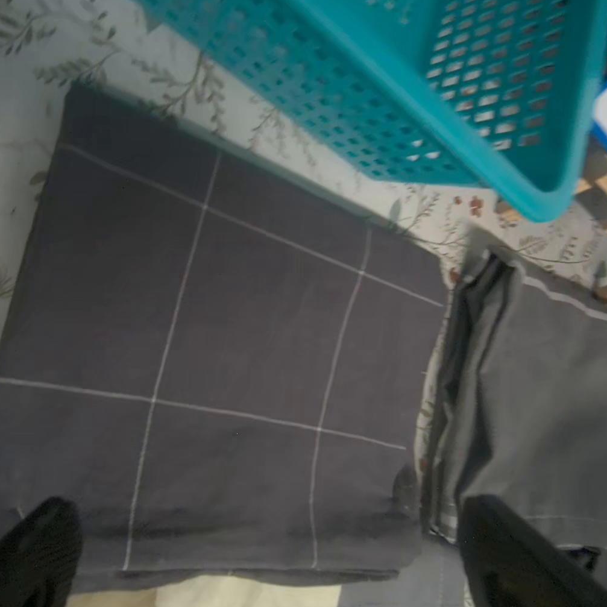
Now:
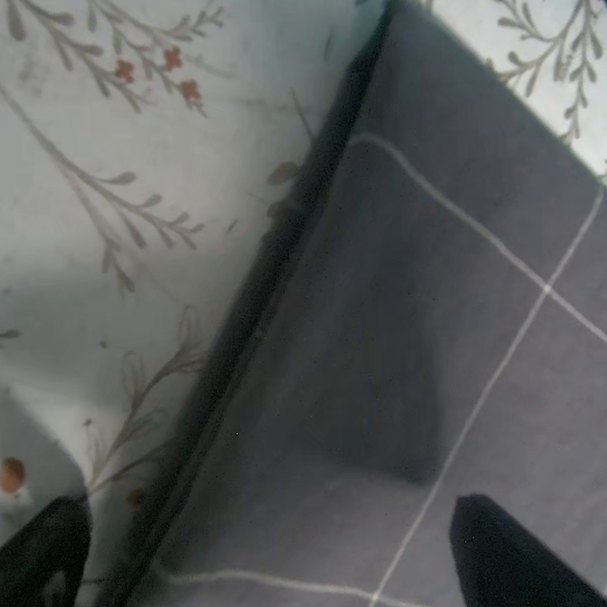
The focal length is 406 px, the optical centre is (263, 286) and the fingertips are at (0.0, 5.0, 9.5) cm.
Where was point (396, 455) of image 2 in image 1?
[136, 311]
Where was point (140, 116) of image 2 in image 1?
out of view
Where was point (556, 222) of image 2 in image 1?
[199, 172]
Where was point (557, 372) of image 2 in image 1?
[232, 251]
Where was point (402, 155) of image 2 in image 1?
[87, 152]
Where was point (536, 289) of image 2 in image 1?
[197, 208]
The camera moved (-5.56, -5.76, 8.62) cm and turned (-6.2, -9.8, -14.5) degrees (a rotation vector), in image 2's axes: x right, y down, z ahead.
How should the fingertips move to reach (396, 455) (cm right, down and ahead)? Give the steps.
In image 1: (136, 311)
Lens distortion: small
Without the rotation = (136, 311) rotated by (6.2, 9.8, 14.5) degrees = (211, 244)
Shift in y = 244 - 455 = -211 px
Pixels from centre = 244 - 286 = -42 px
Depth = (focal length × move down - pixels from centre × move ahead) / shift = (406 × (-5.76) - (-42) × 8.62) / (-211) = (-2338.56 - (-362.04)) / (-211) = -1976.52 / (-211) = 9.4 cm
Right of the camera ≈ 3.1 cm
Down from the camera ≈ 3.7 cm
From the fingertips = (right, down, depth) - fingertips = (3.1, 3.7, 9.4) - (0.0, 5.0, 9.5) = (3.1, -1.3, -0.1) cm
If I closed now, would that point be between the fingertips? maybe
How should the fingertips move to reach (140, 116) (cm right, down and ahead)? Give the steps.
In image 1: out of view, so can't triangulate
Depth ≈ 8.5 cm
Right of the camera ≈ -2.6 cm
Down from the camera ≈ -3.3 cm
From the fingertips = (right, down, depth) - fingertips = (-2.6, -3.3, 8.5) - (0.0, 5.0, 9.5) = (-2.6, -8.3, -1.0) cm
If I closed now, would that point be between the fingertips? no
